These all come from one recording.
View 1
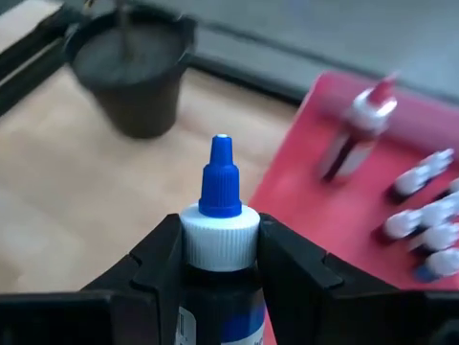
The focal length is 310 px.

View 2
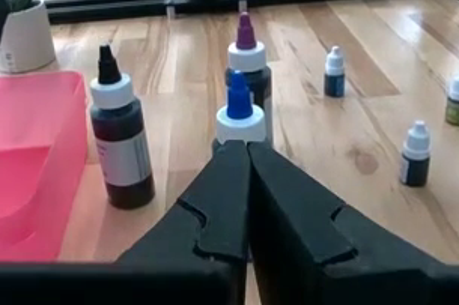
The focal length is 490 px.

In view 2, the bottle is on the left.
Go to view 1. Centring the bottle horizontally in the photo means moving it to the left.
